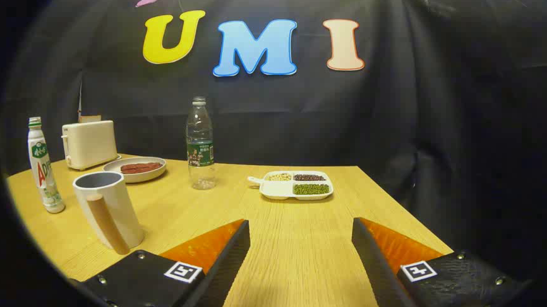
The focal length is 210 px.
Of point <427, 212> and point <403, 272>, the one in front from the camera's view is point <403, 272>.
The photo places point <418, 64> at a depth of 25 in.
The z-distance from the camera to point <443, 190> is 24 in.
